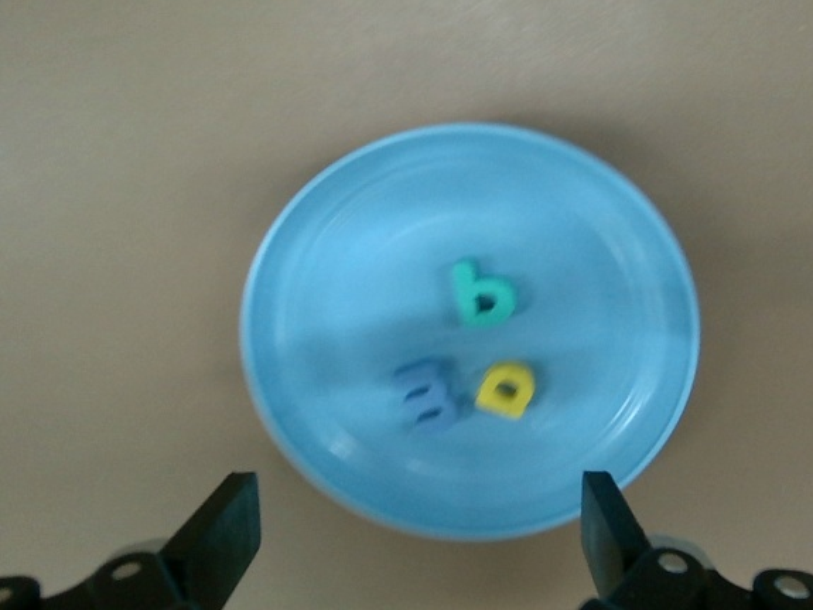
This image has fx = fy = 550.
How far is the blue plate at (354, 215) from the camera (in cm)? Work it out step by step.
Physical span ≈ 19.5 cm
Edge pixels: (241, 332), (699, 332)
Span in the image = 699 - 241 = 458 px
Distance from the camera = focal length × physical span / span in the image = 550 × 19.5 / 458 = 23.4 cm
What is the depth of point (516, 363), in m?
0.257
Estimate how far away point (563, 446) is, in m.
0.267
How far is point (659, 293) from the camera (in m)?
0.233
